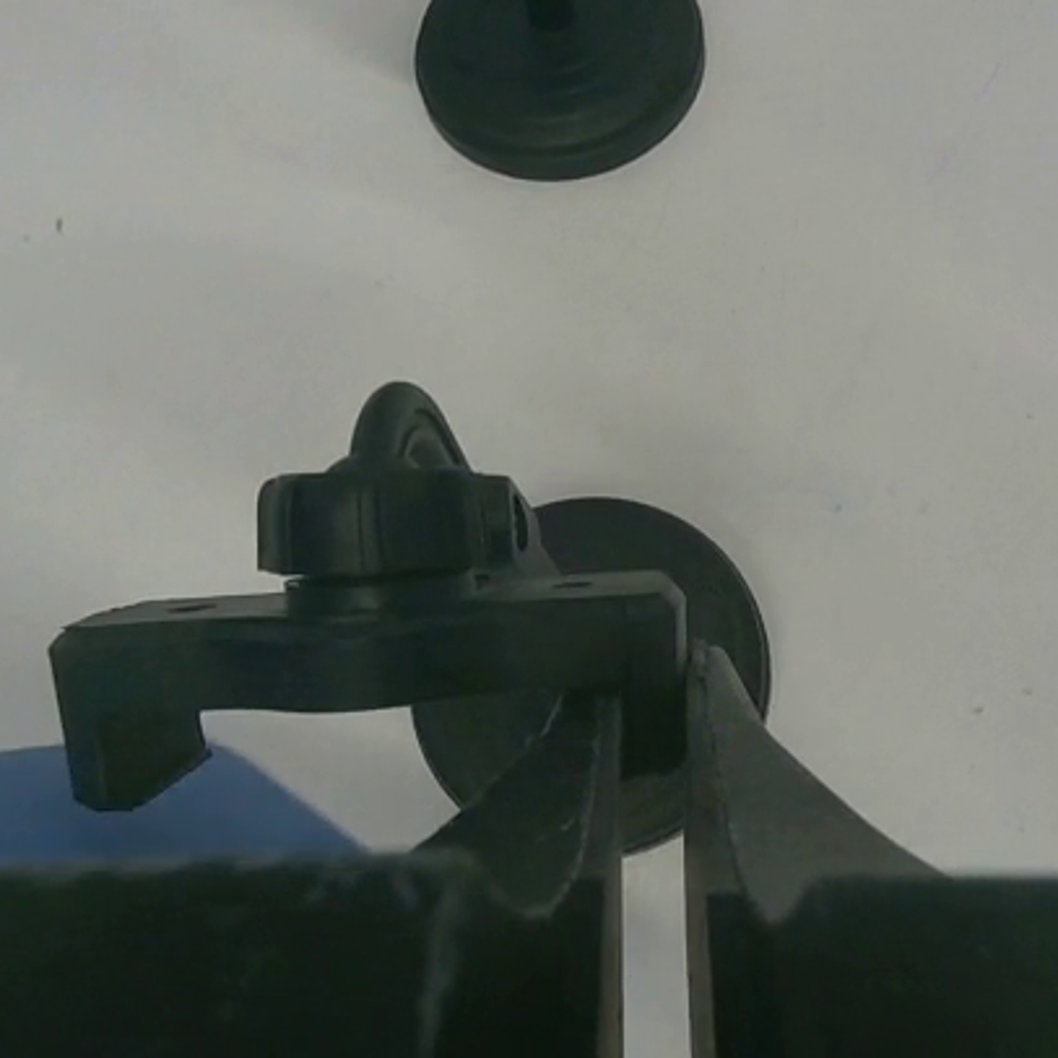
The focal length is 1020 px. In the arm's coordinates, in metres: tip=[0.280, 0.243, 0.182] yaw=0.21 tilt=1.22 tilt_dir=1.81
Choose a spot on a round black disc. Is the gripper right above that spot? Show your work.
Round black disc: at (567, 102)
Spot straight below the gripper: (656, 671)
Offset right in the picture ≈ -0.047 m
Offset up in the picture ≈ 0.247 m
Picture right, in the arm's axes = (cos(yaw), sin(yaw)) = (cos(0.21), sin(0.21)) = (0.978, 0.208)
Picture up, in the arm's axes = (-sin(yaw), cos(yaw)) = (-0.208, 0.978)
Move = offset right · picture right + offset up · picture up = -0.047 · (0.978, 0.208) + 0.247 · (-0.208, 0.978) = (-0.097, 0.232) m
New position = tip + move = (0.280, 0.243) + (-0.097, 0.232) = (0.183, 0.475) m
Distance to move = √((-0.097)² + 0.232²) = 0.251 m
Lined up (within 0.02 m)? 0.251 ≥ 0.02, so no
